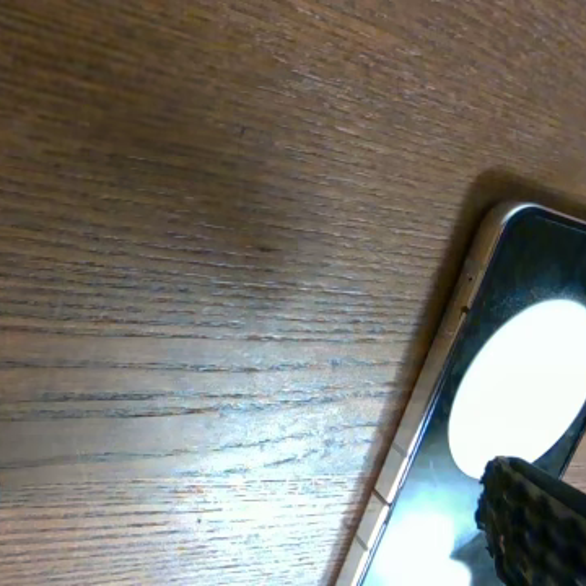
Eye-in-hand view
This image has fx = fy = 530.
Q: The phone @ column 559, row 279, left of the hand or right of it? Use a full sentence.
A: In the photo, the phone @ column 559, row 279 is found to the right of the gripper.
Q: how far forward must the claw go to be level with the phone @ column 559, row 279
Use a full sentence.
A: In the gripper's forward direction, the gap from the tips to the phone @ column 559, row 279 measures 51 mm.
